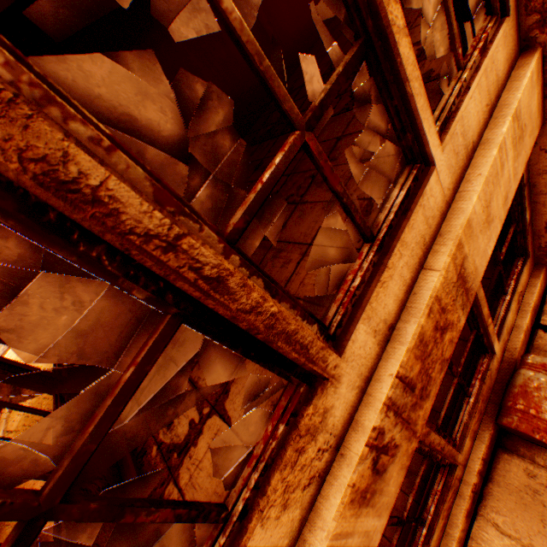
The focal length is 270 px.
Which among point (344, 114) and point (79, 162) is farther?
point (344, 114)

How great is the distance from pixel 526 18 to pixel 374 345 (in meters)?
2.77

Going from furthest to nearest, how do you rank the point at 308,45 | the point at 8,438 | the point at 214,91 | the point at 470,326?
1. the point at 214,91
2. the point at 308,45
3. the point at 470,326
4. the point at 8,438

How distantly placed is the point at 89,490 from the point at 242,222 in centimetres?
242

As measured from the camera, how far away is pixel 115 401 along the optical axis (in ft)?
2.59

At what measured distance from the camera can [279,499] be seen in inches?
47.2

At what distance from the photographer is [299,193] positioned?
3334mm

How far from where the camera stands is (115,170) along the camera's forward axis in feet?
2.13

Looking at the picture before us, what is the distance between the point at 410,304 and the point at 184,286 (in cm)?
138

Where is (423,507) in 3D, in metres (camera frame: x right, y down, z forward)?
(1.63, 2.55, 2.98)

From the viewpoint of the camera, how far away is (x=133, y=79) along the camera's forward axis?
22.8ft

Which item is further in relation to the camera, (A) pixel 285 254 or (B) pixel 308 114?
(A) pixel 285 254

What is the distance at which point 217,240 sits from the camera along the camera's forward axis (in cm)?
88

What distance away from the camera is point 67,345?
4281mm

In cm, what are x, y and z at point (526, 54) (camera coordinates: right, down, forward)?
(205, -177, 221)

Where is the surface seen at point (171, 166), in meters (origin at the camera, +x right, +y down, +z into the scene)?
(-3.53, -3.71, 9.45)

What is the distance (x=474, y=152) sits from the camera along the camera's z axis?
6.48ft

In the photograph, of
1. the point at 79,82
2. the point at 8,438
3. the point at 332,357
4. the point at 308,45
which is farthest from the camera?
the point at 308,45

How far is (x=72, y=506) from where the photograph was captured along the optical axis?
30.0 inches

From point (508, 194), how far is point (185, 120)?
811 centimetres

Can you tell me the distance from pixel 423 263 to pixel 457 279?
0.97ft

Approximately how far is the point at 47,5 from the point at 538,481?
6.90 metres

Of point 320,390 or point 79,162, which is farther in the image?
point 320,390
